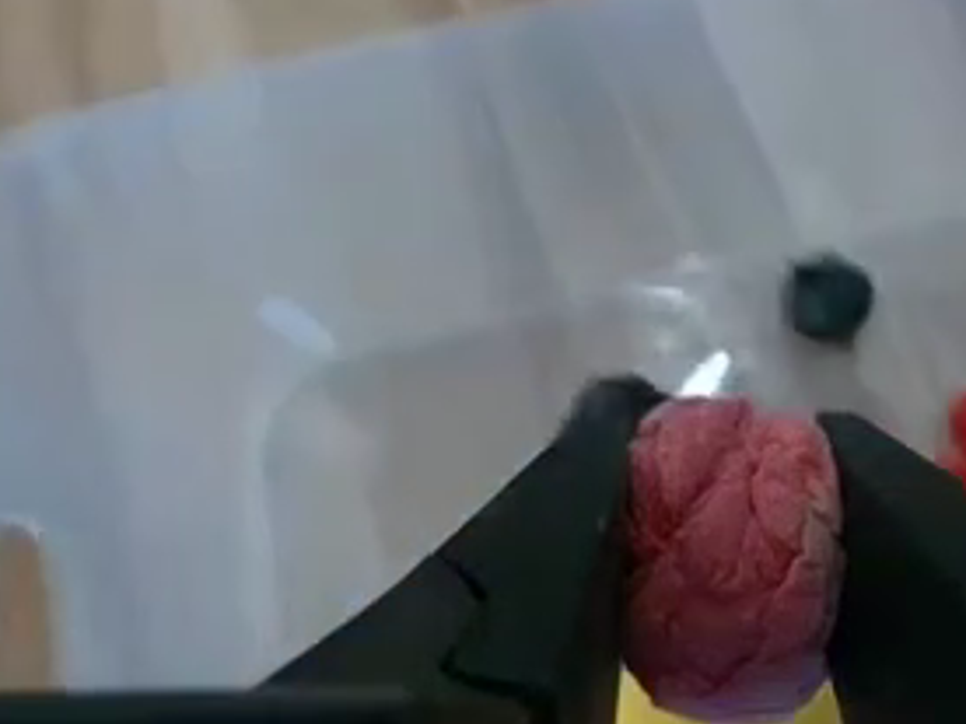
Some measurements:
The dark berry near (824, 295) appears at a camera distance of 18.0 centimetres.
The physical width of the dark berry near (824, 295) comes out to 1.4 centimetres.
